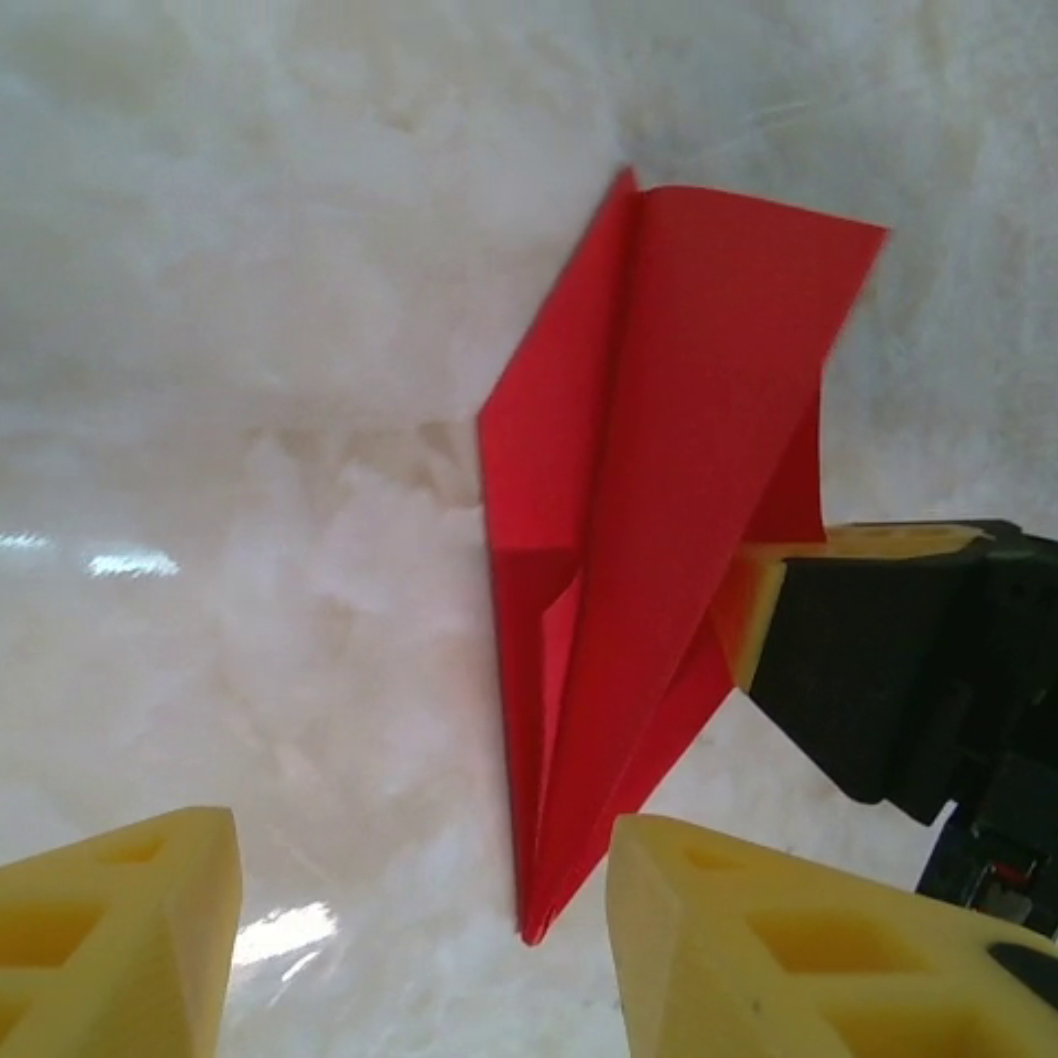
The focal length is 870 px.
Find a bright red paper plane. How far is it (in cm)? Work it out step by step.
Location: (649, 419)
Edges: (558, 910), (711, 190)
Apparent size = sqrt((711 - 558)**2 + (910 - 190)**2) = 736 px
Real size ~ 19.5 cm
Depth = focal length * real size / apparent size = 870 * 19.5 / 736 = 23.1 cm
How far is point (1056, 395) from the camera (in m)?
0.501
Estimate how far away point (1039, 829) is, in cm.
13.8
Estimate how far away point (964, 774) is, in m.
0.162
